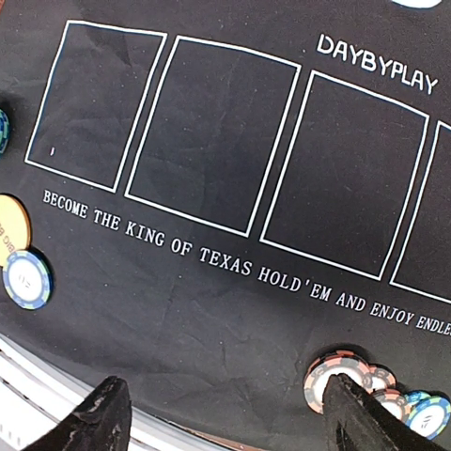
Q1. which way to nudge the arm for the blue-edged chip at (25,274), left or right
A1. Left

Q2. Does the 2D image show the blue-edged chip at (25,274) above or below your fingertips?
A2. Above

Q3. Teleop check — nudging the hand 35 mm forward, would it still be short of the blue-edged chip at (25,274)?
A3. Yep

